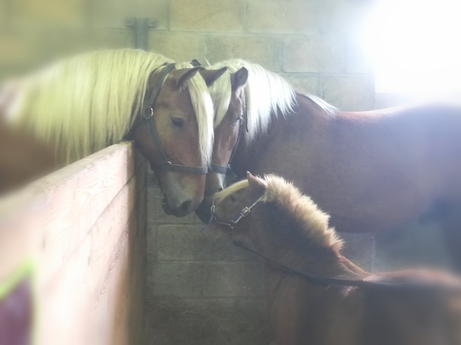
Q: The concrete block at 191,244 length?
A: 0.39 m
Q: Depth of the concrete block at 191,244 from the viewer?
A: 2.73 m
